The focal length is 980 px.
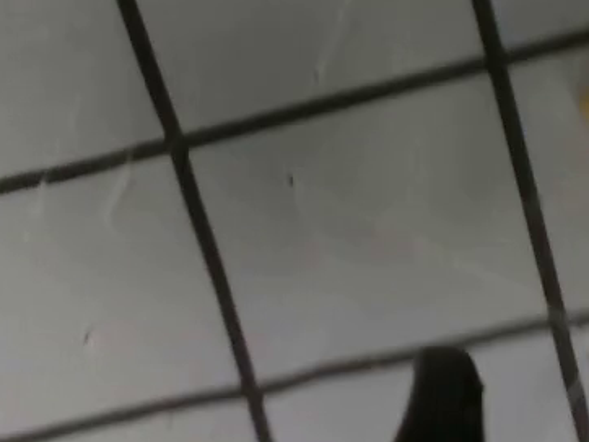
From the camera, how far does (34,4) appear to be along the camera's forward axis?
0.660ft

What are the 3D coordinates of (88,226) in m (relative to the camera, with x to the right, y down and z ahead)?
(-0.043, 0.001, 0.212)

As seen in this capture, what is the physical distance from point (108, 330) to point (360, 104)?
0.074m

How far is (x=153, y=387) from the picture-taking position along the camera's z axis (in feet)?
0.724

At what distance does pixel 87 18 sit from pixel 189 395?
83mm

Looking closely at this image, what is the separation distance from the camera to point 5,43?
0.204 meters

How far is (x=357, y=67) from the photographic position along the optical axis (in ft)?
0.649

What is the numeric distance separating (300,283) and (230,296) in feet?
0.050

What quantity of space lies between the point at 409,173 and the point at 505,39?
0.109ft

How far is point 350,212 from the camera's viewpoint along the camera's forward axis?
0.206 m

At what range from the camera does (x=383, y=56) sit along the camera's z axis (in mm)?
197

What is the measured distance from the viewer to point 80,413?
22.4 centimetres

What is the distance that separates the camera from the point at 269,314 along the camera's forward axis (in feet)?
0.702

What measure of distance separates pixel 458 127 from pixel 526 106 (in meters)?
0.014

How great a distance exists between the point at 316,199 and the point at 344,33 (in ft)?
0.115

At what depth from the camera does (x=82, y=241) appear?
0.213 m

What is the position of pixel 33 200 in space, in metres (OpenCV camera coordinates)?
(-0.054, -0.004, 0.212)

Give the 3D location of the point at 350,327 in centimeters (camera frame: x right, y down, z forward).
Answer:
(1.2, 2.3, 21.3)
